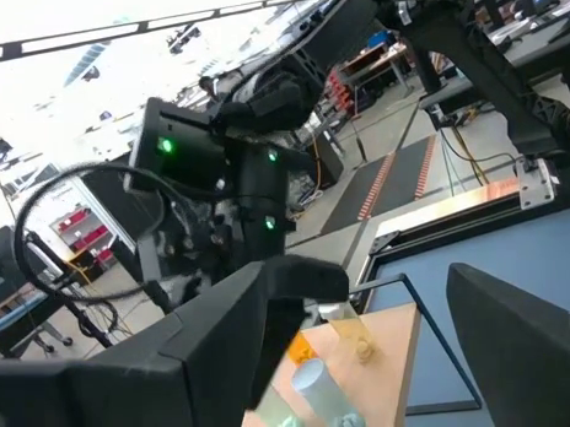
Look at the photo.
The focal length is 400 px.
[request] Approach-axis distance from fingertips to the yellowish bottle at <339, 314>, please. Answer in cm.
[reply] About 18.6 cm.
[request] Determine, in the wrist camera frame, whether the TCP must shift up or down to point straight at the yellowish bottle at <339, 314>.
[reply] Down.
